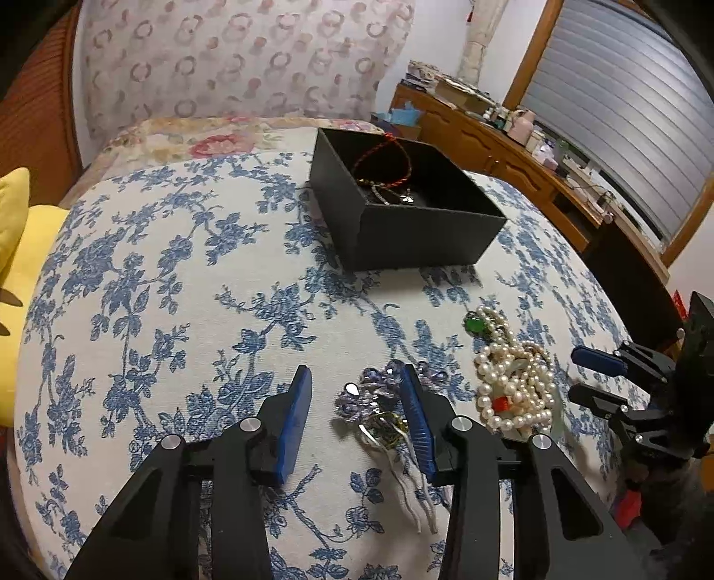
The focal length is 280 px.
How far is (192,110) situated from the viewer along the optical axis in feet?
4.12

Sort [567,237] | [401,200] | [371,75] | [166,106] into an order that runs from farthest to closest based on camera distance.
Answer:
[371,75] > [166,106] > [567,237] > [401,200]

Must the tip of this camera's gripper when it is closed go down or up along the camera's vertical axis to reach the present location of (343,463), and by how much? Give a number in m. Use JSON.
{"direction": "down", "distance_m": 0.041}

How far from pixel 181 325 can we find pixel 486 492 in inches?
6.20

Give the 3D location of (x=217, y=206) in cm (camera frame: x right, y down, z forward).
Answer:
(-11.5, -8.1, 19.7)

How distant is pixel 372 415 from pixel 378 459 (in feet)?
0.08

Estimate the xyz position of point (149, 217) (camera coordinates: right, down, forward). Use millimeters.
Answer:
(-172, -72, 172)

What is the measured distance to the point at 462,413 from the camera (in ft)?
0.48

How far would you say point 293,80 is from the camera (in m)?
1.41

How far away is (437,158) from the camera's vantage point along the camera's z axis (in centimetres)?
24.9

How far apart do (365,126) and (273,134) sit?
0.52 meters

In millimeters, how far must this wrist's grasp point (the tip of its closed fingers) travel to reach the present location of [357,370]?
16

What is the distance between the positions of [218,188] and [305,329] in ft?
0.54

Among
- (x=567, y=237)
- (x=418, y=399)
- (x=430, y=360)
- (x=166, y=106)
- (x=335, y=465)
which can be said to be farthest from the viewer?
(x=166, y=106)

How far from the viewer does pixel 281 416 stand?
8.5 cm

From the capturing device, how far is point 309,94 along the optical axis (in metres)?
1.54

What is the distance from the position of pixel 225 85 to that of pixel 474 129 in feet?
5.34

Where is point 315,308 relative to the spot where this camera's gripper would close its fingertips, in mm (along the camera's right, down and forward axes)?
(-25, -32, 33)

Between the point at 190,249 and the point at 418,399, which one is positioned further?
the point at 190,249

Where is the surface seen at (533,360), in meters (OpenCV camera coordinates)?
(0.125, 0.040, 0.163)

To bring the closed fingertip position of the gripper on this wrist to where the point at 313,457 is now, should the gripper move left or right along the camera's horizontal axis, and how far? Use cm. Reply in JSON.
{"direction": "left", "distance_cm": 2.0}

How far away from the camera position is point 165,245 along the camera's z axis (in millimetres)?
160

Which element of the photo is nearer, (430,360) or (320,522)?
(320,522)

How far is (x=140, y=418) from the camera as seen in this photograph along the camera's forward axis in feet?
0.32

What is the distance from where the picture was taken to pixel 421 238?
17.8 cm

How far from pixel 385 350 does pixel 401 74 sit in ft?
7.90
